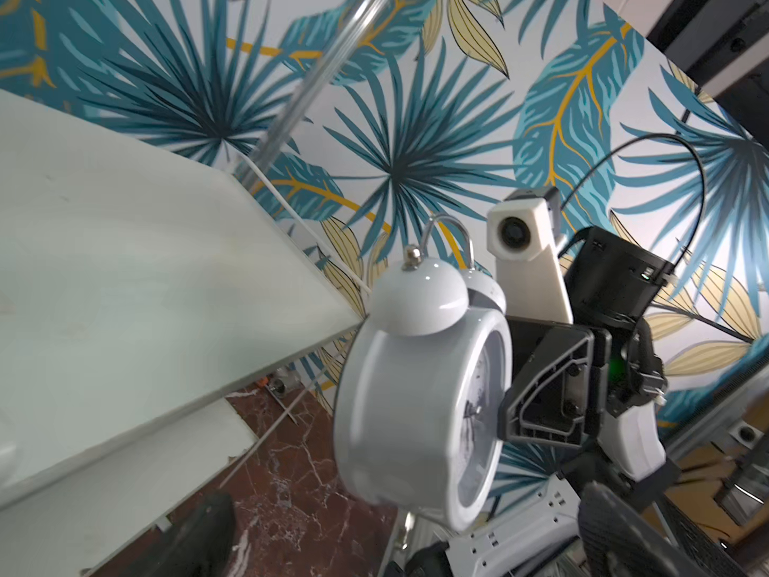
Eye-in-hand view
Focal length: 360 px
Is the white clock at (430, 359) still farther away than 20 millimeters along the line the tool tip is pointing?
yes
